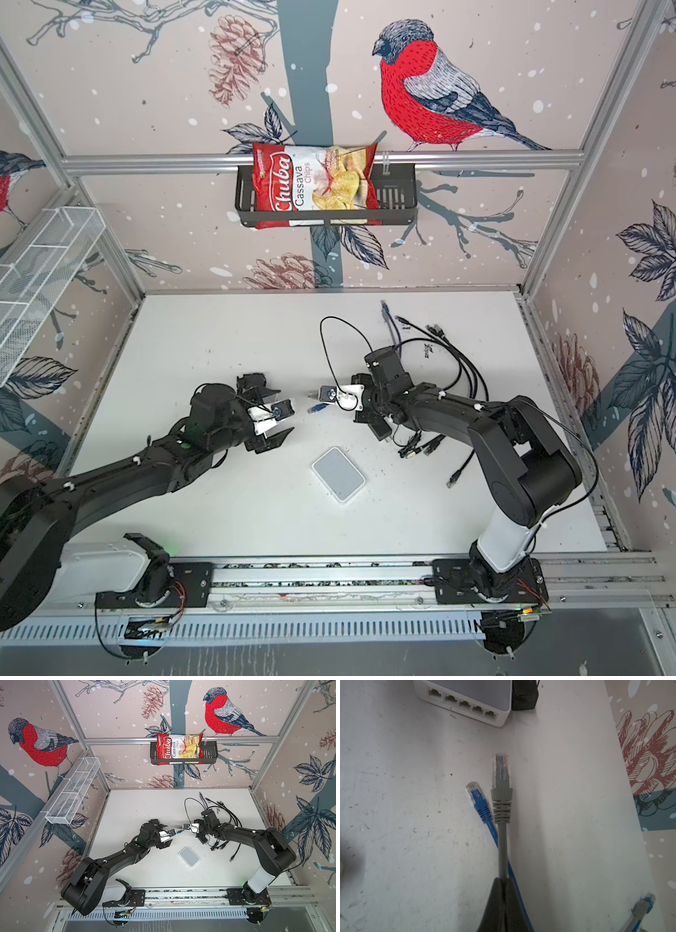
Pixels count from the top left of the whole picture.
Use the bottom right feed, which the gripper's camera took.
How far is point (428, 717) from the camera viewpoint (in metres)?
0.149

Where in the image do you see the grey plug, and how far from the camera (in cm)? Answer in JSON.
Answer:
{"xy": [500, 771], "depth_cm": 9.3}

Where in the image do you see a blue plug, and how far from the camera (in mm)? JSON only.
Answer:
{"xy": [475, 791], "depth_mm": 159}

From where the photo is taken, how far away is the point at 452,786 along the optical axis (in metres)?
0.148

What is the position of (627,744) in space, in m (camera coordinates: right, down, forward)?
(0.330, -0.160, 0.401)

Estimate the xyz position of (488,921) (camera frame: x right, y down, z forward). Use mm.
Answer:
(-9, 47, 62)

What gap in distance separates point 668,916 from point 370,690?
638mm

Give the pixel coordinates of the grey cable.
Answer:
[503,850]

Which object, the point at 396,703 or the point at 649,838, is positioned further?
the point at 649,838

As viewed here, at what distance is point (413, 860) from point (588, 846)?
246mm

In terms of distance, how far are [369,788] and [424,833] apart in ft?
0.183

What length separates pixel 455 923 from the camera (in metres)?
0.128

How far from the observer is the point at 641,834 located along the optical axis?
33.9 centimetres

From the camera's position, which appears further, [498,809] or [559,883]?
[559,883]

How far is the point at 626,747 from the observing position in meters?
0.403

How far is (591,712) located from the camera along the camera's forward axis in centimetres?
33.4

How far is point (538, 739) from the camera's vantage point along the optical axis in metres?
0.227

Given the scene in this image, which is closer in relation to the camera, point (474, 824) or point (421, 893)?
point (421, 893)

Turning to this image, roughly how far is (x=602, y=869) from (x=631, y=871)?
9.7 cm

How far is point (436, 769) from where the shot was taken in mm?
144
